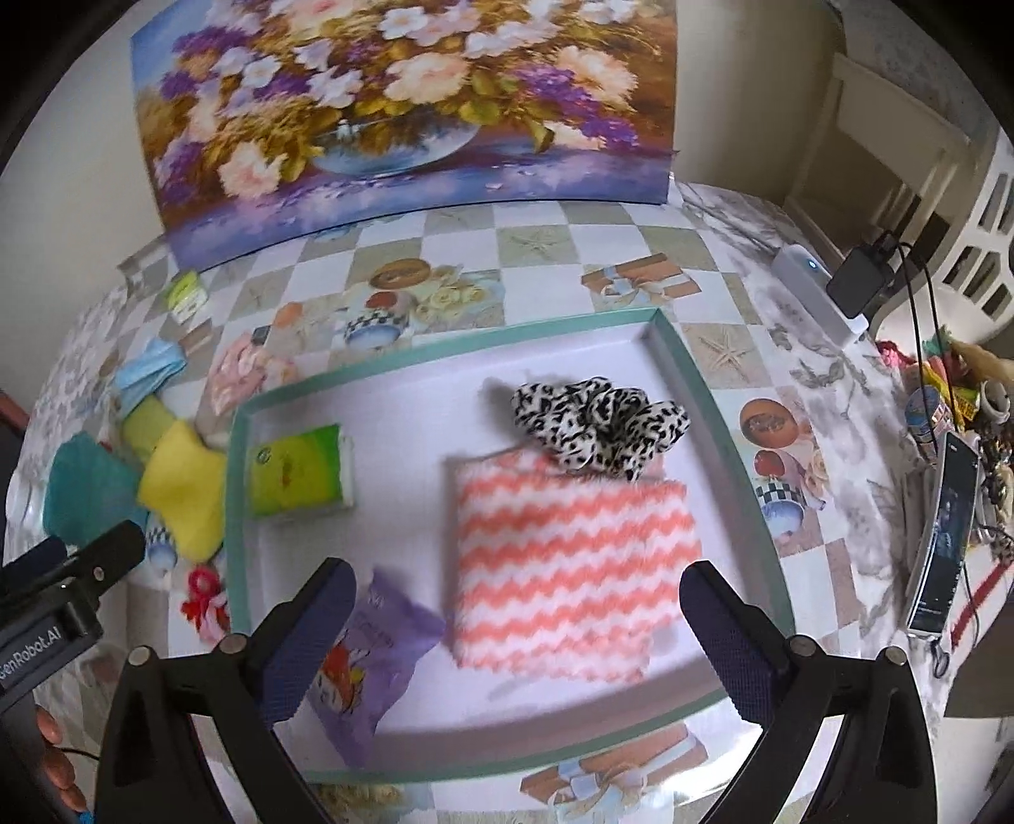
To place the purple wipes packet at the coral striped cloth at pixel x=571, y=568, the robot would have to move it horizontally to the right in the image.
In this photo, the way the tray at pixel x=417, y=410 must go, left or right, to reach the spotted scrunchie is right.
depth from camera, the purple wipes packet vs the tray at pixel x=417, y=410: closer
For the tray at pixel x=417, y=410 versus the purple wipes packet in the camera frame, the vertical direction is up.
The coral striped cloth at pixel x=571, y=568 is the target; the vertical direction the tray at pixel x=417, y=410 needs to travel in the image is down.
